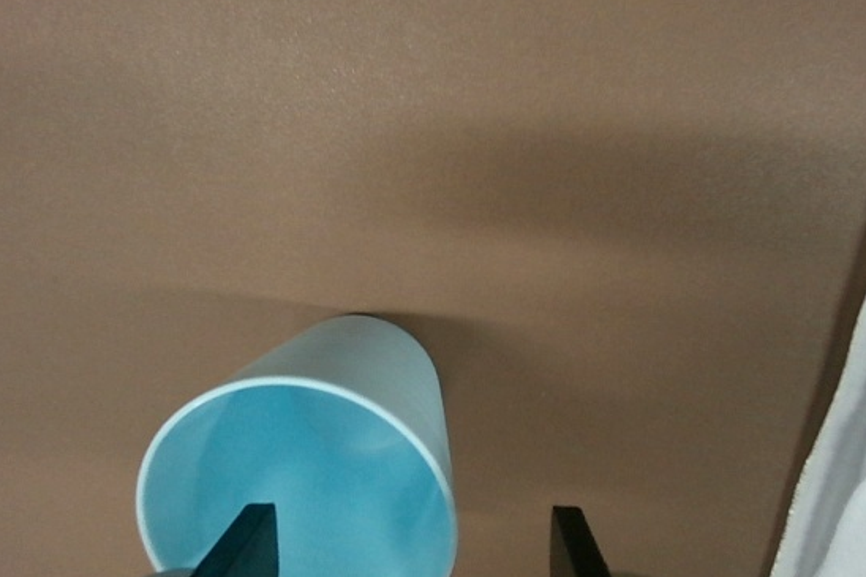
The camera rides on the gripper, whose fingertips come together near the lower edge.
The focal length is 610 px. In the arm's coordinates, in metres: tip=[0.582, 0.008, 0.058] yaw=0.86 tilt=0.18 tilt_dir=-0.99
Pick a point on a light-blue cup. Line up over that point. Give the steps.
Light-blue cup: at (327, 429)
Where the gripper would land: (417, 524)
Gap right in the picture ~ -0.038 m
Gap up in the picture ~ 0.006 m
Picture right, in the arm's axes = (cos(yaw), sin(yaw)) = (cos(0.86), sin(0.86)) = (0.652, 0.758)
Picture up, in the arm's axes = (-sin(yaw), cos(yaw)) = (-0.758, 0.652)
Move = gap right * picture right + gap up * picture up = -0.038 * (0.652, 0.758) + 0.006 * (-0.758, 0.652) = (-0.029, -0.025) m
Goal = tip + move = (0.582, 0.008) + (-0.029, -0.025) = (0.553, -0.017) m
Distance to move = sqrt((-0.029)**2 + (-0.025)**2) = 0.038 m
Lined up before the move (within 0.02 m)? 0.038 >= 0.02, so no
